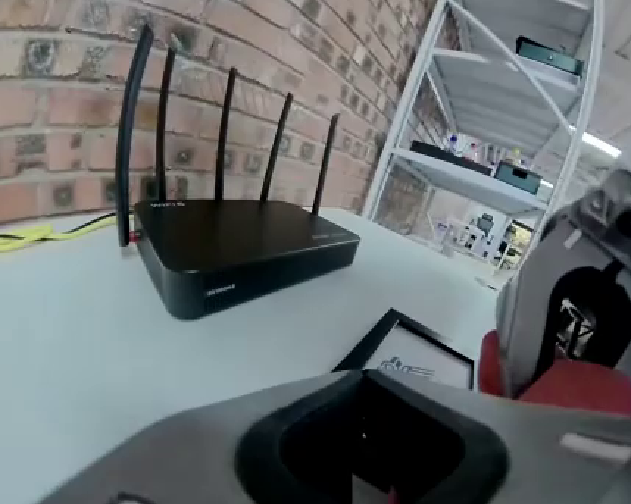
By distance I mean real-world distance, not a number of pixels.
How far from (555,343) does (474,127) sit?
5.004 feet

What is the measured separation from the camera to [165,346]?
13.5cm

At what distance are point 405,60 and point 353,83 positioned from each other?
324mm

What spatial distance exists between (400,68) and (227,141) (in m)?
0.684

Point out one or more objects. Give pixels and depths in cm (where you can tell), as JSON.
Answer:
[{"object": "white metal shelf rack", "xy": [514, 87], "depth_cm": 51.2}, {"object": "yellow cable", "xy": [43, 234]}, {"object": "red brick wall", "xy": [71, 12]}]

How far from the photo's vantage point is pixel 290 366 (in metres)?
0.145

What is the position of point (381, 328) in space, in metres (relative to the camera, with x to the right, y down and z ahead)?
(0.057, 0.069, 0.184)

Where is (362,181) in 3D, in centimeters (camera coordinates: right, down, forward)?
(16.9, -26.7, 80.1)

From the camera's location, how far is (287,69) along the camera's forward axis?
0.400m

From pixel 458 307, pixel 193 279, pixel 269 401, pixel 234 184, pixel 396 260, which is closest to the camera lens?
pixel 269 401

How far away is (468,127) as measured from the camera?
3.605 feet

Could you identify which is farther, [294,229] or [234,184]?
[234,184]

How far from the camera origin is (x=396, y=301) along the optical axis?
0.256 metres

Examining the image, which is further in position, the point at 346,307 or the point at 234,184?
the point at 234,184

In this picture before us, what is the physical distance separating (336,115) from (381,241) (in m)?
0.287

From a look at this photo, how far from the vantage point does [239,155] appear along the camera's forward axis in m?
0.430

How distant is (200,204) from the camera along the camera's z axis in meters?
0.276

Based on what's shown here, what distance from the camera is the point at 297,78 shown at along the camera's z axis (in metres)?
0.427
